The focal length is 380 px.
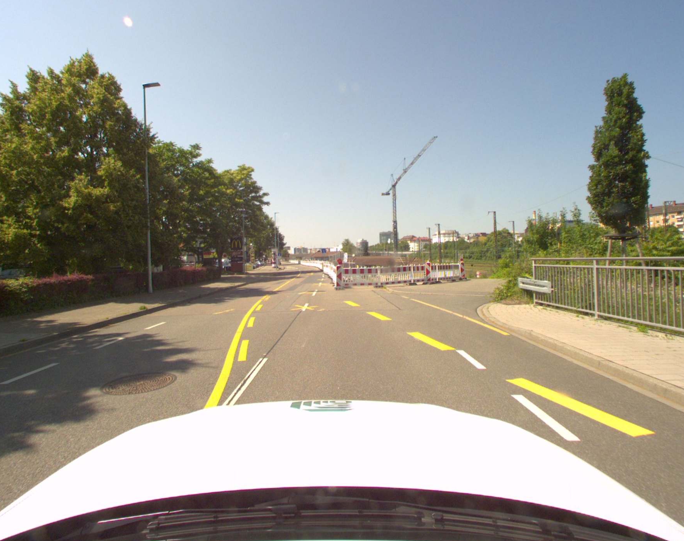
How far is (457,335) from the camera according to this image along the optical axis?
290 inches

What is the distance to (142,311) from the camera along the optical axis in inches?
454

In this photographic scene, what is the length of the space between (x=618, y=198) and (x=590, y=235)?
533 inches

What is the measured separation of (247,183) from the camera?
1788 inches

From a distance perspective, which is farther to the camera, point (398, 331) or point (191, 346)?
point (398, 331)

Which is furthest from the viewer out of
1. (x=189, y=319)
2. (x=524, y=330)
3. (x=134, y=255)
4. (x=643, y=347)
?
(x=134, y=255)

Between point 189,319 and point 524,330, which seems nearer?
point 524,330

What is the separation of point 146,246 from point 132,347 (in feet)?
42.8

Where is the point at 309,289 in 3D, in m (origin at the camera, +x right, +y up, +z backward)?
(-1.75, -0.96, -19.15)

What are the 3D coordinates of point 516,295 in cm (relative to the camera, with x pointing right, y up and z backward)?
(524, -73, -1187)

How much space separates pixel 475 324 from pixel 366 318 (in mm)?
2485

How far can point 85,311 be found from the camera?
37.4ft

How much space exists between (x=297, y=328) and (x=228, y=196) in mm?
37545

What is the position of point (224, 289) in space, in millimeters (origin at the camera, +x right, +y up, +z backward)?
(-6730, -1060, -20955)

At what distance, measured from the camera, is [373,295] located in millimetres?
15504

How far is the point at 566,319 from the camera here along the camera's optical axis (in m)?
8.52

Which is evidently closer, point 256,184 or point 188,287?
point 188,287

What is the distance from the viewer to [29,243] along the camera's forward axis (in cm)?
1489

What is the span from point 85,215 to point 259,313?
8.66 metres

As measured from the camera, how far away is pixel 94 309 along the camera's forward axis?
11.9 meters

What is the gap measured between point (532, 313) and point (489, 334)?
105 inches

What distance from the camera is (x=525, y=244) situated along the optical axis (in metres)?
31.9

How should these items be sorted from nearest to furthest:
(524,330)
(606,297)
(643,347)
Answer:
(643,347), (524,330), (606,297)
